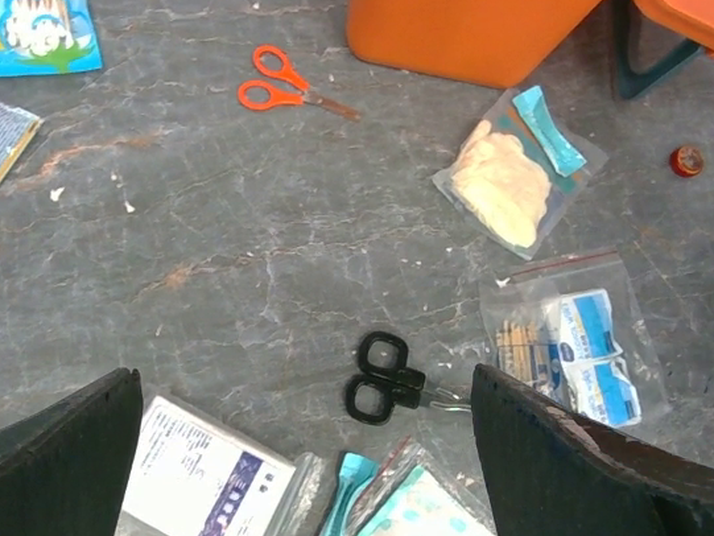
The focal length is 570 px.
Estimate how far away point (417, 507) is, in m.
0.368
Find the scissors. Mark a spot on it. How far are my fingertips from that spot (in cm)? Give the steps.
Where the fingertips would meet: at (303, 381), depth: about 14.9 cm
Scissors: at (397, 380), depth: about 38.0 cm
Ahead = object depth - fingertip depth = 38.0 - 14.9 = 23.1 cm
Right of the fingertips: about 6.0 cm
Down from the fingertips: about 2.9 cm
Total distance = sqrt(ahead^2 + right^2 + down^2) = sqrt(23.1^2 + 6.0^2 + 2.9^2) = 24.0 cm
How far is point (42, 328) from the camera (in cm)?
35.5
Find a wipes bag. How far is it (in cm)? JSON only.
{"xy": [20, 33], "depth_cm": 37.6}
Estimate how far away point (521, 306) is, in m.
0.405
